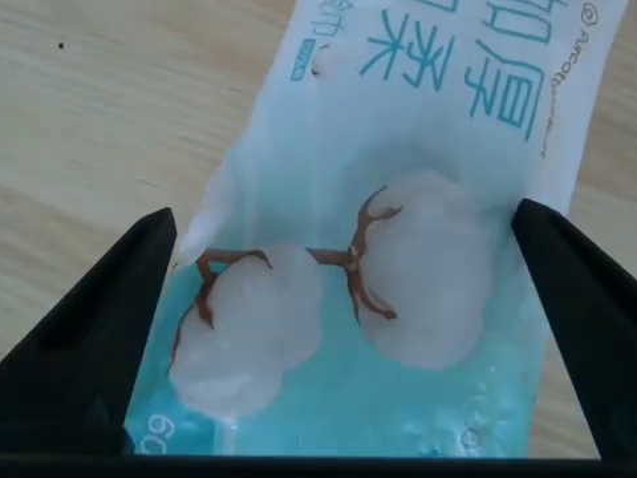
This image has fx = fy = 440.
[INFO] distance between the point at 9,56 and the wrapper at 343,359: 9 in
[INFO] depth of the wrapper at 343,359: 4 in
[INFO] the point at 539,441 depth value: 7 in
[INFO] range to the point at 110,55: 8 in
[INFO] closer to viewer the point at 534,65 vs the point at 177,88: the point at 534,65
[INFO] nearest to cam (the point at 9,56|the point at 566,417): the point at 566,417
[INFO] estimated depth of the point at 126,248: 4 in
[INFO] spatial distance the point at 539,441 to the point at 534,65: 5 in
